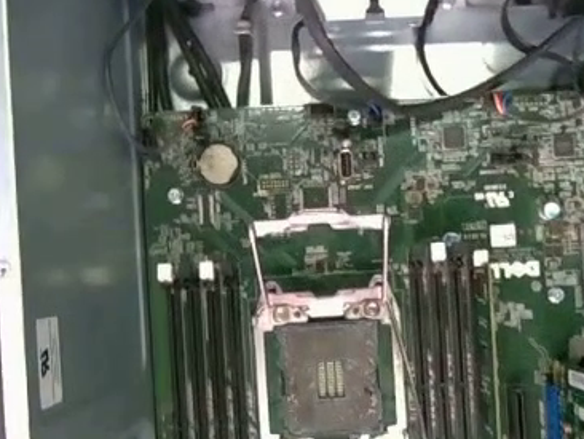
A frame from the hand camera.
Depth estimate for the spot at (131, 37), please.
Looks like 347 millimetres.
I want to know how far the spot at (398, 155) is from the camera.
332 millimetres.
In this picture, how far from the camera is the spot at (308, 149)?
It's roughly 336 millimetres from the lens.
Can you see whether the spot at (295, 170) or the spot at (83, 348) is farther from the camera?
My answer is the spot at (295, 170).
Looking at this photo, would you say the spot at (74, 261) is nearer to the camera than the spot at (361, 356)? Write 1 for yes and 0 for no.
1
